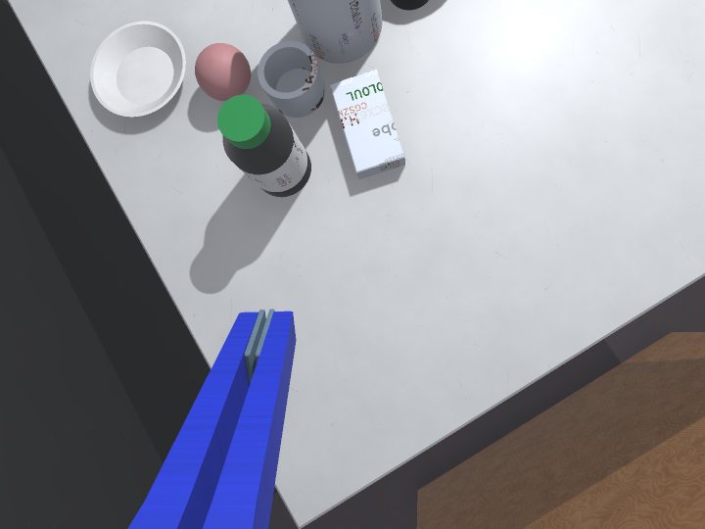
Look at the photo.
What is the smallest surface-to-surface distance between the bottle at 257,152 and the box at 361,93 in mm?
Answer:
roughly 32 mm
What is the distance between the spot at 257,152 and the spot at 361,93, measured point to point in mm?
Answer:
roughly 109 mm
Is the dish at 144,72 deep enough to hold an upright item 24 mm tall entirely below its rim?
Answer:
no
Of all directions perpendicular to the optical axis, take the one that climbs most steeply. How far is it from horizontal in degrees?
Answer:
roughly 11°
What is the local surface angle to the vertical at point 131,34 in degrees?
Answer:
roughly 49°
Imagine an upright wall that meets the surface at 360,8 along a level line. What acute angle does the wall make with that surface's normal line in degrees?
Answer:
roughly 90°
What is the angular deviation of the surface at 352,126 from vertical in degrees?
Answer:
roughly 90°
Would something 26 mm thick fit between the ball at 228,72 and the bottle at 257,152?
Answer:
yes
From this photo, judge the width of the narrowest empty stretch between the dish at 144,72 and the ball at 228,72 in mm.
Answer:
roughly 16 mm
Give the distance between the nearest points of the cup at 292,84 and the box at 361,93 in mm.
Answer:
roughly 6 mm
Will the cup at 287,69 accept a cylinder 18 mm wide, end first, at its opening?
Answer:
yes
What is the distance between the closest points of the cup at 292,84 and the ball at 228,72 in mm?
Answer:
roughly 12 mm
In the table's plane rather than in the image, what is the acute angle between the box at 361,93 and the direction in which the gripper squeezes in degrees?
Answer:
roughly 75°
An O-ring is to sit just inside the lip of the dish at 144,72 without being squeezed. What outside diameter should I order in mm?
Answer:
roughly 78 mm
